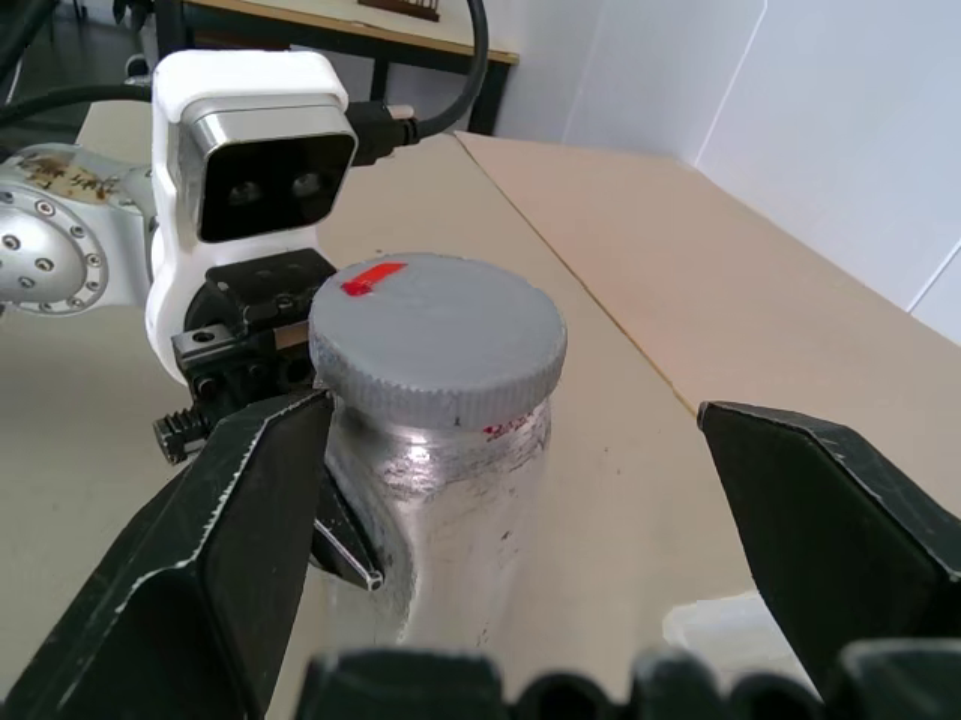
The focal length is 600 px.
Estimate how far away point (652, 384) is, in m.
0.404
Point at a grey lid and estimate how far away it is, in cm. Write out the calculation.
Position in the image: (439, 344)
Edge pixels: (310, 341), (565, 341)
Size in pixels = 565 − 310 = 255 px
Actual size ≈ 5.0 cm
Distance from the camera = focal length × actual size / size in pixels = 600 × 5.0 / 255 = 11.8 cm
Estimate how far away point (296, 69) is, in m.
0.154
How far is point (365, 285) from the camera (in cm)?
12.9
